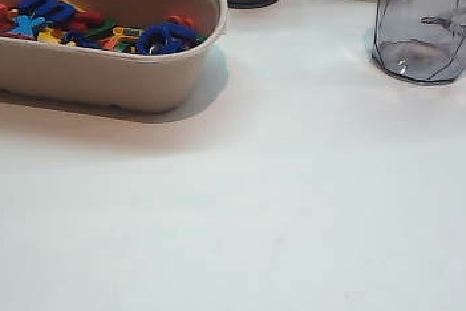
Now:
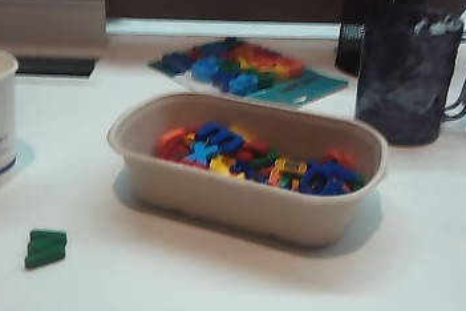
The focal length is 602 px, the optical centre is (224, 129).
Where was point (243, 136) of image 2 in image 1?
[75, 6]
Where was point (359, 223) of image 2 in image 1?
[204, 85]
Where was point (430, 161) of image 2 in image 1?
[274, 20]
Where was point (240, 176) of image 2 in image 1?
[71, 43]
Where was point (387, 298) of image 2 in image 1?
[234, 151]
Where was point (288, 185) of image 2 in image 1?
[126, 50]
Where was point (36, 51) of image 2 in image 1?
out of view
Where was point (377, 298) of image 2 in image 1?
[225, 152]
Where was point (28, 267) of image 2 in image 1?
out of view
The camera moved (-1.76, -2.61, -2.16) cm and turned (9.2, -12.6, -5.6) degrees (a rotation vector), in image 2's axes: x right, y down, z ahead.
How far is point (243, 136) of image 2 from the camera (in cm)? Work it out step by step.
In image 1: (75, 6)
Lens distortion: small
Without the rotation = (75, 6) rotated by (-9.2, 12.6, 5.6) degrees = (219, 100)
Parallax in y = 100 - 136 = -36 px
Pixels from centre = 100 - 129 = -29 px
Depth = (focal length * move down - pixels from centre * move ahead) / parallax = (602 * (-2.61) - (-29) * (-2.16)) / (-36) = (-1571.22 - 62.64) / (-36) = -1633.86 / (-36) = 45.4 cm
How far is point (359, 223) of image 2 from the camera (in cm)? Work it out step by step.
In image 1: (204, 85)
Lens distortion: small
Without the rotation = (204, 85) rotated by (-9.2, 12.6, 5.6) degrees = (338, 187)
Parallax in y = 187 - 223 = -36 px
Pixels from centre = 187 - 129 = 58 px
Depth = (focal length * move down - pixels from centre * move ahead) / parallax = (602 * (-2.61) - 58 * (-2.16)) / (-36) = (-1571.22 - (-125.28)) / (-36) = -1445.94 / (-36) = 40.2 cm
